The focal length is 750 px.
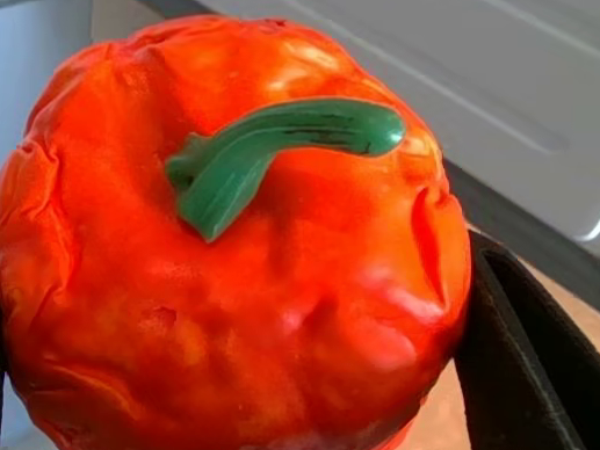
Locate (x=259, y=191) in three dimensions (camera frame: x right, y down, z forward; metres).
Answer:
(-0.005, -0.004, 0.094)

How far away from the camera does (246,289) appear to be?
8.9cm

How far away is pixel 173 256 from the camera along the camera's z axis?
9.0 centimetres

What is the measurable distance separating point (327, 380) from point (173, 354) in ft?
0.061

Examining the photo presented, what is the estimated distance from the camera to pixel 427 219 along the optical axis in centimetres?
9.8

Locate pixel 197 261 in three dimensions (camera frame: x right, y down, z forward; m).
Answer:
(-0.013, 0.004, 0.090)

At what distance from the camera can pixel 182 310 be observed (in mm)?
88

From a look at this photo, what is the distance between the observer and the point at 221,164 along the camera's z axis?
87 mm

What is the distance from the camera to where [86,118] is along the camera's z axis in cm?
9.9

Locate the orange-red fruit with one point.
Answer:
(223, 295)

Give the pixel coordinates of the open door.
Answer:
[468,4]

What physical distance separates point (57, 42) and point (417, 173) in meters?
0.677

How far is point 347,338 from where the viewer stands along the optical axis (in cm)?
9.0

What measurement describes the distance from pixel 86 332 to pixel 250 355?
0.020m

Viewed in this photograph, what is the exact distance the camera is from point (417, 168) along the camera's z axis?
100 mm
